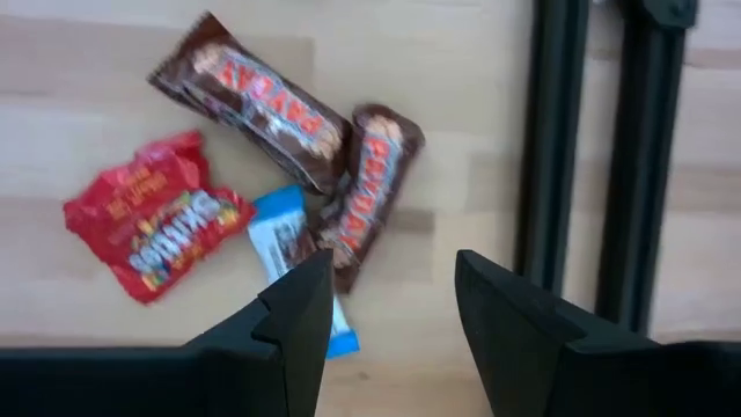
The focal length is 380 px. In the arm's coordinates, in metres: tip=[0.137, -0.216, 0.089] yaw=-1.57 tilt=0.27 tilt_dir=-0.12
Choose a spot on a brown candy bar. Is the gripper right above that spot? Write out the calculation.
Brown candy bar: at (212, 77)
Where the gripper would land: (384, 229)
Gap right in the image ~ -0.080 m
Gap up in the image ~ 0.072 m
Image right, in the arm's axes = (cos(yaw), sin(yaw)) = (cos(-1.57), sin(-1.57)) = (0.001, -1.000)
Image up, in the arm's axes = (-sin(yaw), cos(yaw)) = (1.000, 0.001)
Move = gap right * image right + gap up * image up = -0.080 * (0.001, -1.000) + 0.072 * (1.000, 0.001) = (0.072, 0.080) m
Target = tip + move = (0.137, -0.216) + (0.072, 0.080) = (0.209, -0.136) m
Length of the move = sqrt(0.072**2 + 0.080**2) = 0.108 m
Lined up (within 0.02 m)? 0.108 >= 0.02, so no
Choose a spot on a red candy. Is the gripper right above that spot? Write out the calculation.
Red candy: at (151, 218)
Where the gripper would land: (384, 229)
Gap right in the image ~ -0.114 m
Gap up in the image ~ 0.006 m
Image right, in the arm's axes = (cos(yaw), sin(yaw)) = (cos(-1.57), sin(-1.57)) = (0.001, -1.000)
Image up, in the arm's axes = (-sin(yaw), cos(yaw)) = (1.000, 0.001)
Move = gap right * image right + gap up * image up = -0.114 * (0.001, -1.000) + 0.006 * (1.000, 0.001) = (0.006, 0.114) m
Target = tip + move = (0.137, -0.216) + (0.006, 0.114) = (0.143, -0.102) m
Length of the move = sqrt(0.006**2 + 0.114**2) = 0.114 m
Lined up (within 0.02 m)? 0.114 >= 0.02, so no
